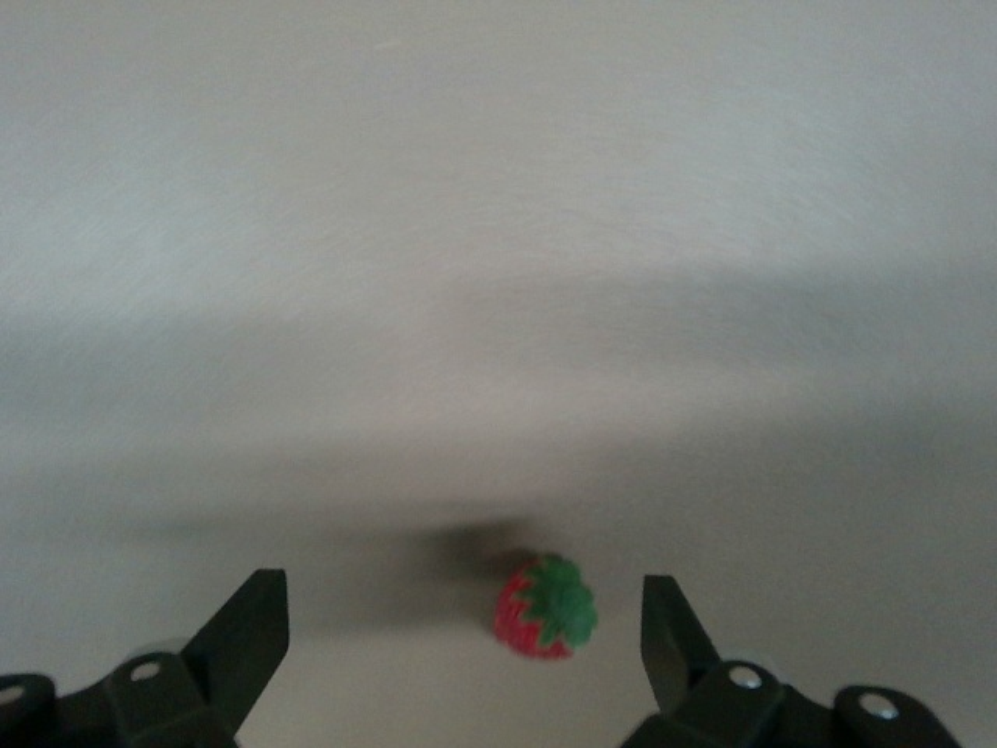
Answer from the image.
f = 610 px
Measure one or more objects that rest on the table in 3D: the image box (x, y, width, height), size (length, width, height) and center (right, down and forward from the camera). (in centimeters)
red strawberry: [494, 555, 103, 104]; [3.0, 2.4, 2.5]; [1.4, 7.1, 19.0] cm

